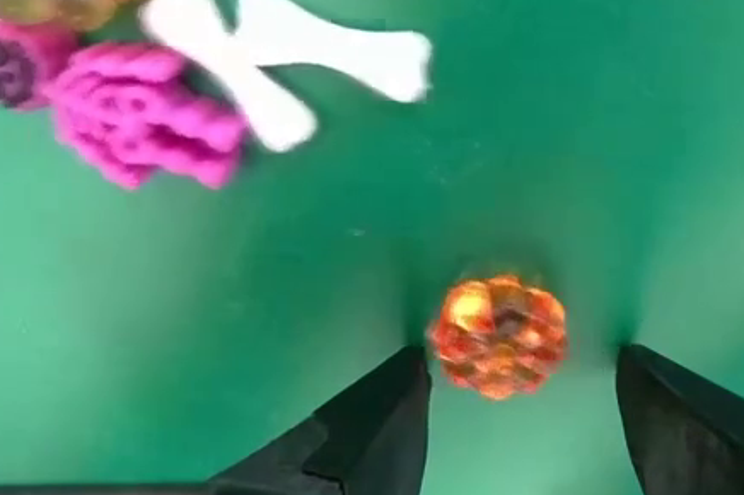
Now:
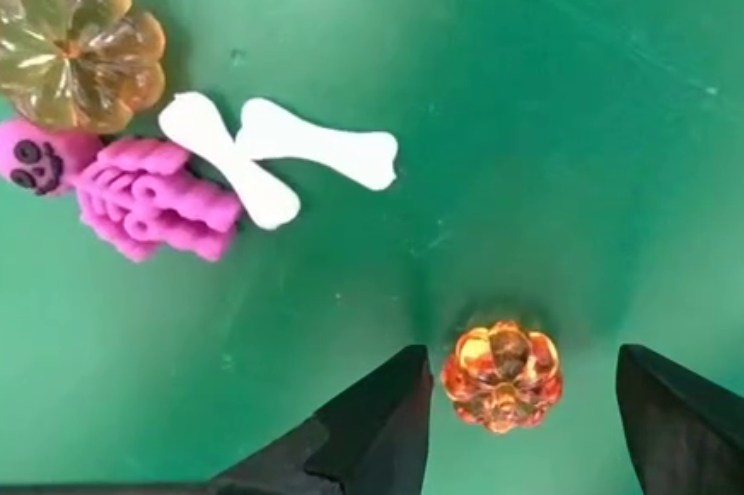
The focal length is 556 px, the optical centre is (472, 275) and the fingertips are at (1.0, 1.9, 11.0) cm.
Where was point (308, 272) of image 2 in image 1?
[324, 203]
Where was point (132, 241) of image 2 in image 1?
[120, 165]
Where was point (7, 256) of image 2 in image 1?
out of view
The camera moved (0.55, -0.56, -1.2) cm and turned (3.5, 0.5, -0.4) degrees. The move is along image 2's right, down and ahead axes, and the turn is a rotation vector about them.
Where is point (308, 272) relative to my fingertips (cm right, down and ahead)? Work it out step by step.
In image 1: (324, 203)
Lens distortion: small
With the camera's turn undone = (324, 203) rotated by (-3.5, -0.5, 0.4) degrees = (320, 236)
Shift in y = 236 − 272 = -36 px
Pixels from centre = 236 − 275 = -39 px
Depth = (focal length × move down − pixels from centre × move ahead) / shift = (556 × (-0.56) − (-39) × (-1.2)) / (-36) = (-311.36 − 46.8) / (-36) = -358.16 / (-36) = 9.9 cm
Right of the camera = (x − centre x) × depth / focal length = (308 − 472) × 9.9 / 556 = -2.9 cm
Down from the camera = (y − centre y) × depth / focal length = (272 − 275) × 9.9 / 556 = -0.1 cm
Offset = (right, down, depth) − fingertips = (-2.9, -0.1, 9.9) − (1.0, 1.9, 11.0) = (-3.9, -2.0, -1.1) cm
Between the fingers? no
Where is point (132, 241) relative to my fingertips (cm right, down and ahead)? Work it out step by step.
In image 1: (120, 165)
Lens distortion: small
With the camera's turn undone = (120, 165) rotated by (-3.5, -0.5, 0.4) degrees = (117, 197)
Shift in y = 197 − 241 = -44 px
Pixels from centre = 197 − 275 = -78 px
Depth = (focal length × move down − pixels from centre × move ahead) / shift = (556 × (-0.56) − (-78) × (-1.2)) / (-44) = (-311.36 − 93.6) / (-44) = -404.96 / (-44) = 9.2 cm
Right of the camera = (x − centre x) × depth / focal length = (132 − 472) × 9.2 / 556 = -5.6 cm
Down from the camera = (y − centre y) × depth / focal length = (241 − 275) × 9.2 / 556 = -0.6 cm
Offset = (right, down, depth) − fingertips = (-5.6, -0.6, 9.2) − (1.0, 1.9, 11.0) = (-6.6, -2.5, -1.8) cm
Between the fingers? no
